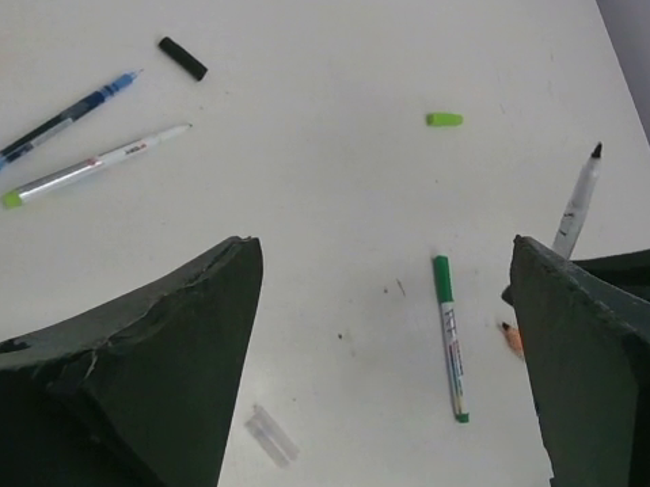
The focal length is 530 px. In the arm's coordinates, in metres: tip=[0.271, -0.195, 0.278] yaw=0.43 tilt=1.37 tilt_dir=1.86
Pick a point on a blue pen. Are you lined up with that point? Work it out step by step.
Blue pen: pixel (86, 105)
Going straight down, the gripper lands at: (169, 356)
Offset right in the picture ≈ -0.086 m
Offset up in the picture ≈ 0.157 m
Picture right, in the arm's axes = (cos(yaw), sin(yaw)) = (cos(0.43), sin(0.43)) = (0.909, 0.417)
Picture up, in the arm's axes = (-sin(yaw), cos(yaw)) = (-0.417, 0.909)
Move = offset right · picture right + offset up · picture up = -0.086 · (0.909, 0.417) + 0.157 · (-0.417, 0.909) = (-0.144, 0.107) m
Target = tip + move = (0.271, -0.195) + (-0.144, 0.107) = (0.127, -0.088) m
Distance to move = √((-0.144)² + 0.107²) = 0.179 m
Lined up (within 0.02 m)? 0.179 ≥ 0.02, so no
